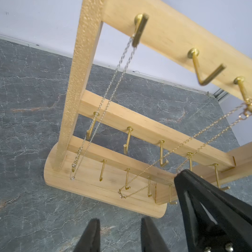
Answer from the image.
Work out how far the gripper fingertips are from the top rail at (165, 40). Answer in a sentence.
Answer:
Measured at the fingertips, my distance to the top rail at (165, 40) is 11.0cm.
